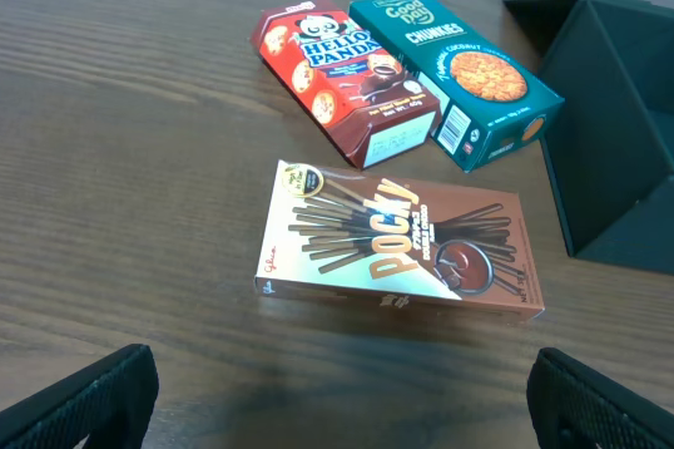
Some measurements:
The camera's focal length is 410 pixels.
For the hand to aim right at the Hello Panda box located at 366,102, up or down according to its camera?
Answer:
Head up to aim at the Hello Panda box located at 366,102.
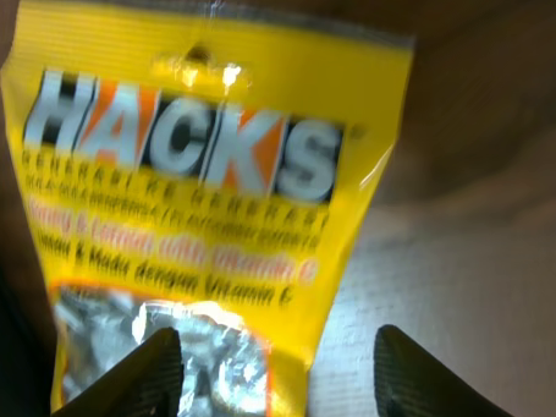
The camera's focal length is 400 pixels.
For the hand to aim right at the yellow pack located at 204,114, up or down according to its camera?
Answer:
Head up to aim at the yellow pack.
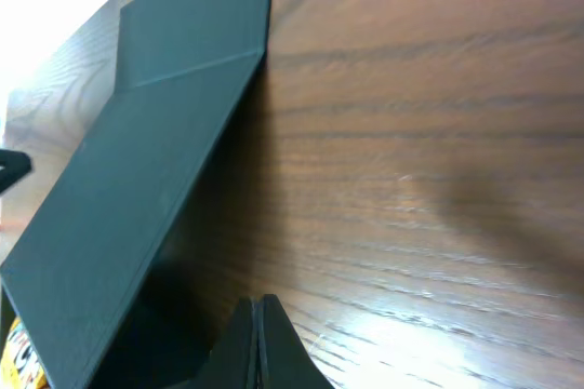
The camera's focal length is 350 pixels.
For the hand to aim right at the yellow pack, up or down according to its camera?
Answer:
Head down to aim at the yellow pack.
